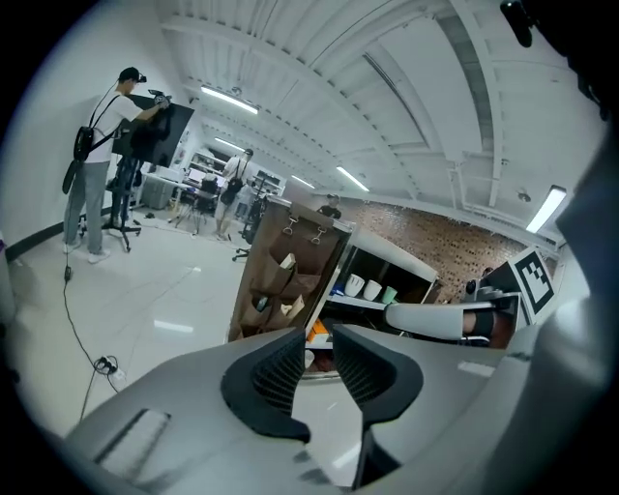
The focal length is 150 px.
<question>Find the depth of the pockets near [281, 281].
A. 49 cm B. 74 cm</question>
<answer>A.</answer>
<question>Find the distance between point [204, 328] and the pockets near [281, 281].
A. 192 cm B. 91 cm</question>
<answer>B.</answer>
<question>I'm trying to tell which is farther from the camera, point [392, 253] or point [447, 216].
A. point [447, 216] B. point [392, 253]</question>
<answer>A.</answer>
